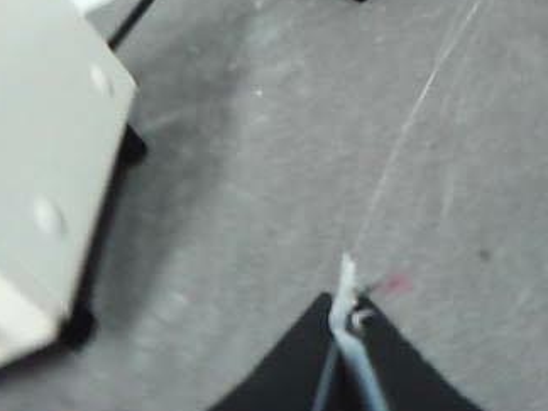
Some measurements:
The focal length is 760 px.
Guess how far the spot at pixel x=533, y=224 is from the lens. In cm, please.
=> The spot at pixel x=533, y=224 sits about 27.8 centimeters away.
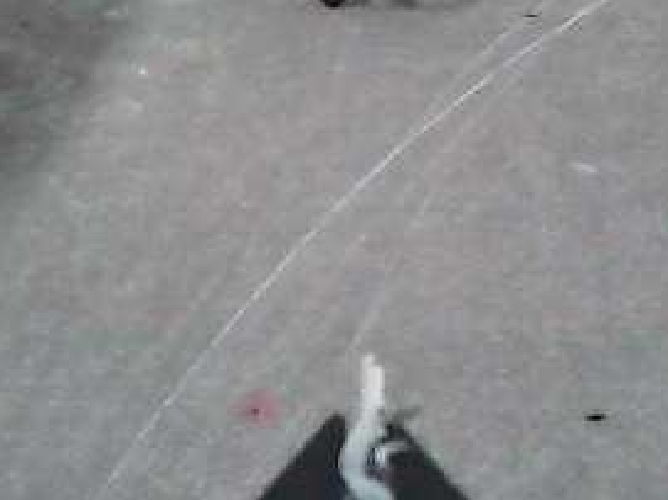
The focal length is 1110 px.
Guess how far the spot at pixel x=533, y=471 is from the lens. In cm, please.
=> The spot at pixel x=533, y=471 sits about 27.3 centimeters away.
